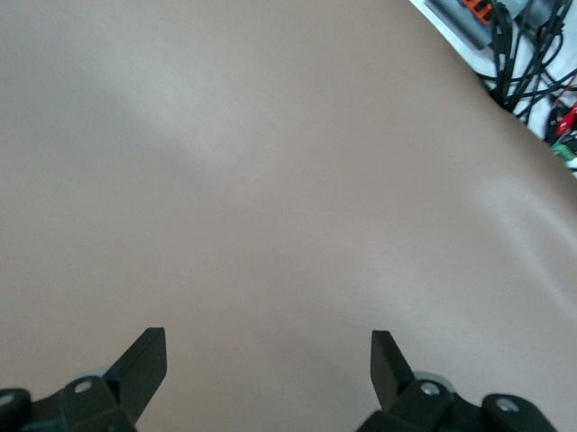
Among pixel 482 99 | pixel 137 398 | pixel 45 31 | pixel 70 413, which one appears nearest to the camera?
pixel 70 413

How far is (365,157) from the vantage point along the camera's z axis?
0.405 m

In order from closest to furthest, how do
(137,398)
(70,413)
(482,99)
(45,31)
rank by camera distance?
(70,413)
(137,398)
(45,31)
(482,99)

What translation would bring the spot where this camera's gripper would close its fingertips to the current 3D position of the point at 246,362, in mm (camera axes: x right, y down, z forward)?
(-42, 104, 242)

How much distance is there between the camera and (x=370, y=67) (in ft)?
1.317

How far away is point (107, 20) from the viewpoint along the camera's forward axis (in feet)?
1.236

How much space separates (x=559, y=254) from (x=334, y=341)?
299 millimetres

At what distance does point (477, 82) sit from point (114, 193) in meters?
0.446

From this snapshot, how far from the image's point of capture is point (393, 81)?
0.405 meters

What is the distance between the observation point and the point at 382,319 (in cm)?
41.4

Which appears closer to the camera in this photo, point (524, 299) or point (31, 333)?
point (31, 333)

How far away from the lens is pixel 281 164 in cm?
39.8

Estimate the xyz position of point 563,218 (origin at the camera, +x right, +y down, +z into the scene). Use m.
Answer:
(0.332, -0.002, 0.424)

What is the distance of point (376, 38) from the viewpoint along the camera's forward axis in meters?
0.401

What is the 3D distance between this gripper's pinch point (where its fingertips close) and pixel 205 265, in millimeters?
250

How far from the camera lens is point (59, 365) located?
0.394 m

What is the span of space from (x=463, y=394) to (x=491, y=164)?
286mm

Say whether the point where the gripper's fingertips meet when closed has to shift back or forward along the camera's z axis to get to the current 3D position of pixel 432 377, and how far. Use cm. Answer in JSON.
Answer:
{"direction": "back", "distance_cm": 5.3}

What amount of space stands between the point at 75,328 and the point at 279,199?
0.897 ft

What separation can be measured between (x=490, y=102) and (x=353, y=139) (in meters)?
0.179

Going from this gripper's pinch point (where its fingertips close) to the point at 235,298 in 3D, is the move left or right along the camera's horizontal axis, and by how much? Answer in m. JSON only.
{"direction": "left", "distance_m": 0.054}

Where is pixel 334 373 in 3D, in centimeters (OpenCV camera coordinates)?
(5.2, 18.2, 41.3)

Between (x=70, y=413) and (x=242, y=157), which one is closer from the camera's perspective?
(x=70, y=413)

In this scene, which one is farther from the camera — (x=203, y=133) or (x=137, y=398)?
(x=203, y=133)

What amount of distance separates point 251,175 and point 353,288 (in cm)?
17.7

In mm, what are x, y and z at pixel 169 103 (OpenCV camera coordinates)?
(-135, -129, 386)

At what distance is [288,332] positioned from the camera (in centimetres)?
40.7
